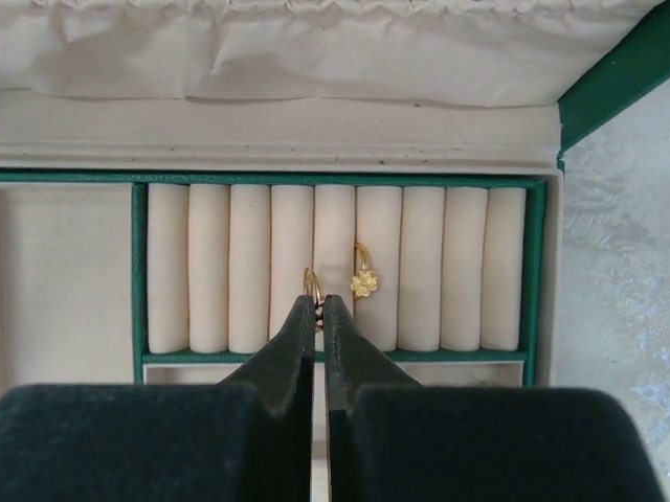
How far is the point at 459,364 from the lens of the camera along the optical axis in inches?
6.94

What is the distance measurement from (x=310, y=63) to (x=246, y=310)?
88mm

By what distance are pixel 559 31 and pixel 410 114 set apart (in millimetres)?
52

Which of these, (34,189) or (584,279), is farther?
(584,279)

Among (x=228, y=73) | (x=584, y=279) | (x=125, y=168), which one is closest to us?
(x=228, y=73)

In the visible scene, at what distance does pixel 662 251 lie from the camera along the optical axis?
0.770ft

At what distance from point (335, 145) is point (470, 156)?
49 mm

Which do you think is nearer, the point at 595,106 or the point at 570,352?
the point at 595,106

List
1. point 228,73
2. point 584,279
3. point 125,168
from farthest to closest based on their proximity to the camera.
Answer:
point 584,279
point 125,168
point 228,73

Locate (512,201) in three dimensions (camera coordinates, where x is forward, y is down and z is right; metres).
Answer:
(0.170, -0.018, 0.066)

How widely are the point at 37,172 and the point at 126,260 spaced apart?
0.141 feet

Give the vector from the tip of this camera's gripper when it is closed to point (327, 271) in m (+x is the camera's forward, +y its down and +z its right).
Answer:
(0.019, -0.010, 0.002)

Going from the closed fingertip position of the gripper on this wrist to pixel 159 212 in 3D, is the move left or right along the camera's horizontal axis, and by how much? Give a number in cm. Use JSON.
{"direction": "left", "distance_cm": 5.8}

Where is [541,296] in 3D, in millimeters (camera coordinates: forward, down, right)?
(173, 17, 78)

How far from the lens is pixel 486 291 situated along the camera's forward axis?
17.4cm

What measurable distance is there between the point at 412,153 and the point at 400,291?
0.167 ft

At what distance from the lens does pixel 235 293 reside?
167 millimetres

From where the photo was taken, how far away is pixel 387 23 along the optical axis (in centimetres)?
11.9

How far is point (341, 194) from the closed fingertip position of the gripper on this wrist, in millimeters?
43

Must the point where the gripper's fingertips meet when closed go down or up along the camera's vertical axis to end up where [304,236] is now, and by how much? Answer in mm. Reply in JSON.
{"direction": "up", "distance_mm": 23}

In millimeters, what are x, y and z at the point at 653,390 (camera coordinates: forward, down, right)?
(240, 74, 168)

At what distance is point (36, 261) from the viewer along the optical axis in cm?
17.4

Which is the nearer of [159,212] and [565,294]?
[159,212]

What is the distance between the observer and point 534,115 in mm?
165

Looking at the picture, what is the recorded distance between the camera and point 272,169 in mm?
159

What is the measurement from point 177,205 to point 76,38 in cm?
6.1

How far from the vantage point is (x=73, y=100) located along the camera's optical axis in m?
0.154
